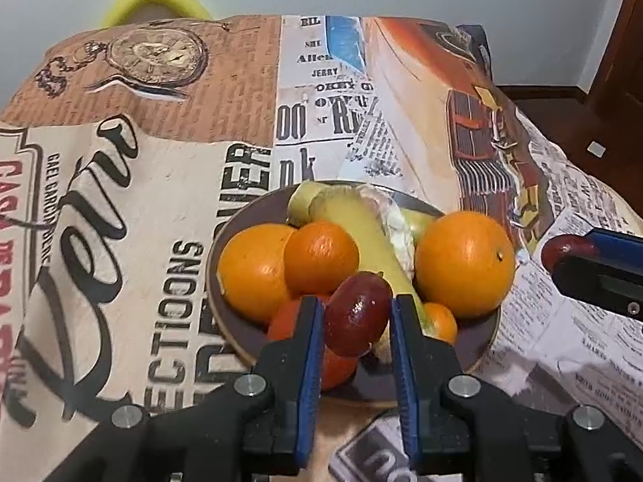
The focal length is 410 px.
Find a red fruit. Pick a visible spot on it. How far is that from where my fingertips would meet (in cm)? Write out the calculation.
Where the fingertips would meet: at (358, 310), depth: about 13.1 cm
Red fruit: at (357, 314), depth: about 11.9 cm
Forward = object depth - fingertip depth = 11.9 - 13.1 = -1.2 cm
Right of the fingertips: about -0.1 cm
Down from the fingertips: about -0.2 cm
Distance = sqrt(forward^2 + right^2 + down^2) = sqrt((-1.2)^2 + (-0.1)^2 + (-0.2)^2) = 1.2 cm
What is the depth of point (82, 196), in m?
0.255
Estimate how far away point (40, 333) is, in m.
0.179
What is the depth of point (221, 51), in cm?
46.4
